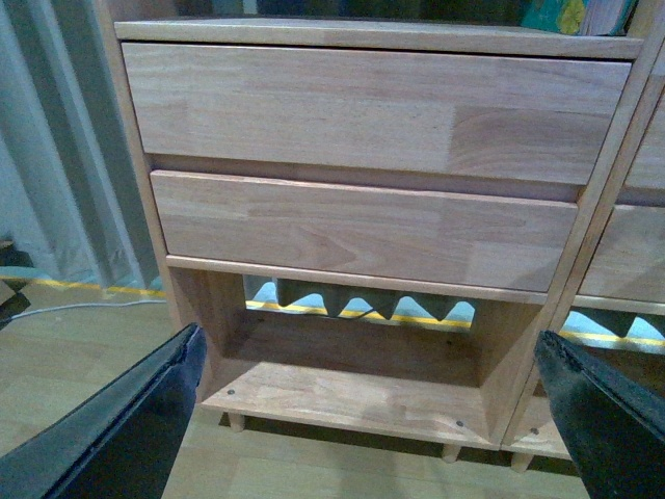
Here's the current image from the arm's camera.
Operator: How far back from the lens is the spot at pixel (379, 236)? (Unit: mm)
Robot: 543 millimetres
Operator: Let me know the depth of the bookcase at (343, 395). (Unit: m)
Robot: 0.821 metres
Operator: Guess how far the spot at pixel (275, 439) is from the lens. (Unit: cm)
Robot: 84.5 centimetres
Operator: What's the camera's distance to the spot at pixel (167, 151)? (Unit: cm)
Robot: 52.5 centimetres
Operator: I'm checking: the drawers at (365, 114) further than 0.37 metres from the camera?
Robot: Yep
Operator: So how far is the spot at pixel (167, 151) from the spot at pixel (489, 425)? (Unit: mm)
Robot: 705 millimetres
